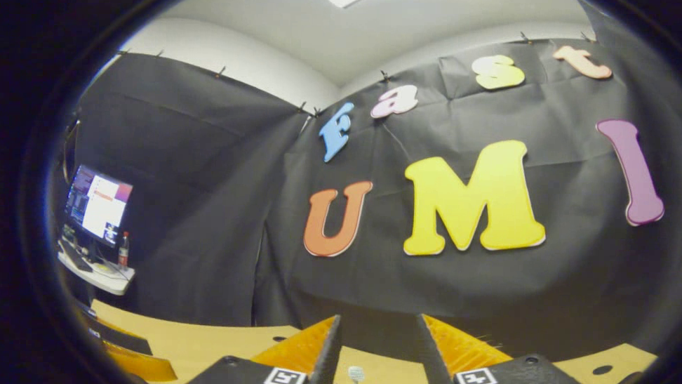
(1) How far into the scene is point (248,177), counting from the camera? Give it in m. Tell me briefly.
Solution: 1.249 m.
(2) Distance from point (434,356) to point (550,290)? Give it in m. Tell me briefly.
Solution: 0.452 m or so.
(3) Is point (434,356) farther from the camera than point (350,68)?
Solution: No
